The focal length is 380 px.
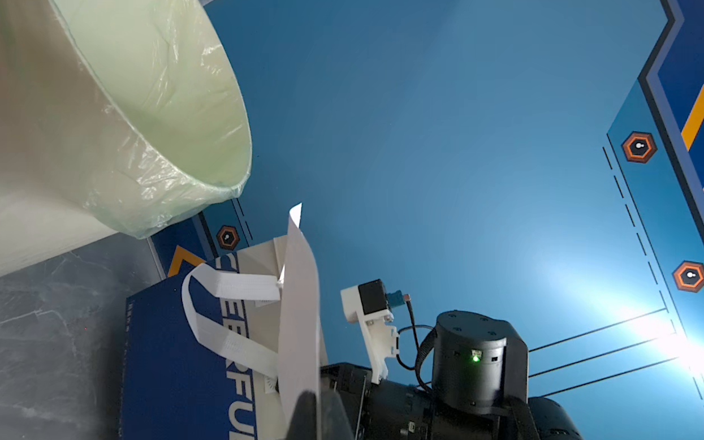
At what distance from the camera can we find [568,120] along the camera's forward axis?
61.9 cm

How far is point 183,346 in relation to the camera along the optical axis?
0.430m

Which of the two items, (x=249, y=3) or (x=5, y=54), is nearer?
(x=5, y=54)

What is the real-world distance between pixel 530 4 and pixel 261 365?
625 millimetres

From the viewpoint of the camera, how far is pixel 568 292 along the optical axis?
64.7 cm

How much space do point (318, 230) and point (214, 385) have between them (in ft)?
1.071

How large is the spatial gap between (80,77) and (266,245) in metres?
0.250

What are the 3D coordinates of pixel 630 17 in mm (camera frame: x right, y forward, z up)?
(413, 591, 286)

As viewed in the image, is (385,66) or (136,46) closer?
(136,46)

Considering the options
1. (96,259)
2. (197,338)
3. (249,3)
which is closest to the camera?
(197,338)

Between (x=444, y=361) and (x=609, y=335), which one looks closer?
(x=444, y=361)

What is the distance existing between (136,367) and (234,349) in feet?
0.527

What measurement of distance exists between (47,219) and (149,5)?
25.4 centimetres

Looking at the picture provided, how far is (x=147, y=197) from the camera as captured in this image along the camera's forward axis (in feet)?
0.814

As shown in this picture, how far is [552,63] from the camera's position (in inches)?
24.06

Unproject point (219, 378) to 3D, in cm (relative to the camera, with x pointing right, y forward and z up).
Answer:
(-14.5, 40.9, -15.8)

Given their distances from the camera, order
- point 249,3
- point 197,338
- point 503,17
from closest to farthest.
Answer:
point 197,338, point 503,17, point 249,3

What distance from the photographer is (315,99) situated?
66.1cm

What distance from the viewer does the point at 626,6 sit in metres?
0.590

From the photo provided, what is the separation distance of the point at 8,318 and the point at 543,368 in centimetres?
74.6

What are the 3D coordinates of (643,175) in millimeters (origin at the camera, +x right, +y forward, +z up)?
(439, 616, 66)

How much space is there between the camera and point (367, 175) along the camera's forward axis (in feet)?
2.182

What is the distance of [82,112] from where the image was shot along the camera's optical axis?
0.205 m
